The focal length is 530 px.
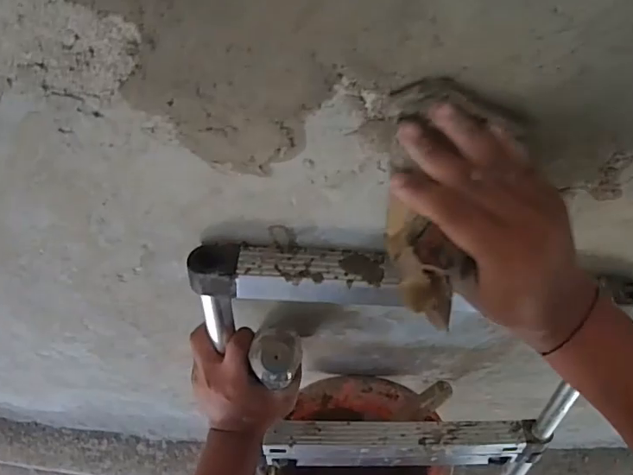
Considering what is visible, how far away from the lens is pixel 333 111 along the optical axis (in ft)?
1.001

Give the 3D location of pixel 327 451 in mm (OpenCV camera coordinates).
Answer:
(10, 268, 631)

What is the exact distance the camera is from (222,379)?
505 millimetres

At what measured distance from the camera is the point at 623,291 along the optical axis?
453 mm

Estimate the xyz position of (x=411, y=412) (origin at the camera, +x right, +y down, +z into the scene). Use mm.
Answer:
(151, 279, 811)

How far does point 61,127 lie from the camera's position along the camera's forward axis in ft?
1.039

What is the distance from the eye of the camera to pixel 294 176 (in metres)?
0.367

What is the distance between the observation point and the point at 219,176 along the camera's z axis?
371 millimetres

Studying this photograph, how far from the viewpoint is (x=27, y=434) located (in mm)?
1859

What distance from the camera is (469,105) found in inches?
10.85

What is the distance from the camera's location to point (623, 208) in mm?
355
